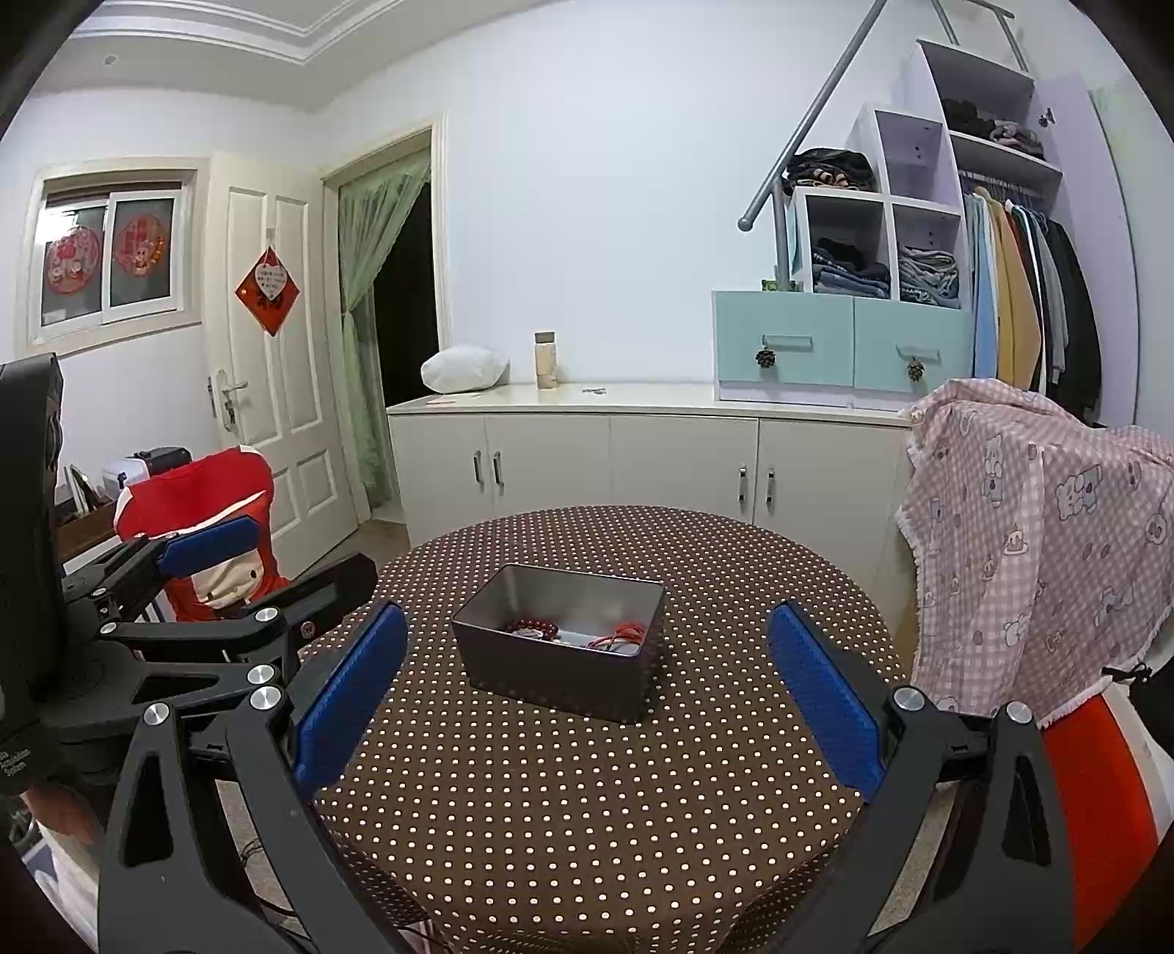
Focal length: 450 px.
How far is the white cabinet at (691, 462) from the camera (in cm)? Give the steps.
True size ≈ 34.8 cm
Edges: (610, 453), (745, 469)
Size in the image = √((745 - 610)² + (469 - 453)²) = 136 px
Depth = focal length · true size / size in the image = 450 · 34.8 / 136 = 115.1 cm
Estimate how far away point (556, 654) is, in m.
0.282
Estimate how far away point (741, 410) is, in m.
1.030
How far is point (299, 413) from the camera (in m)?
1.848
